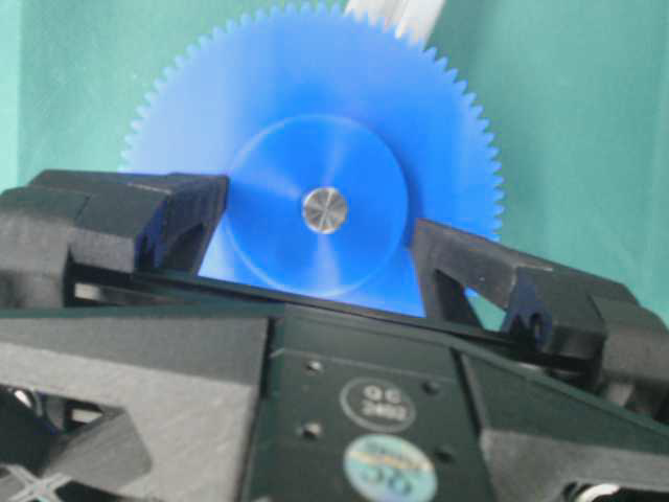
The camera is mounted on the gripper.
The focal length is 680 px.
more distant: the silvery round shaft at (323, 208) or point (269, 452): silvery round shaft at (323, 208)
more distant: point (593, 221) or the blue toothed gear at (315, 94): point (593, 221)
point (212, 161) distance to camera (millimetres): 174
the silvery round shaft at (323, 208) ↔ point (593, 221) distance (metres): 0.12
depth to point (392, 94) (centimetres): 17
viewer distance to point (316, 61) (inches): 7
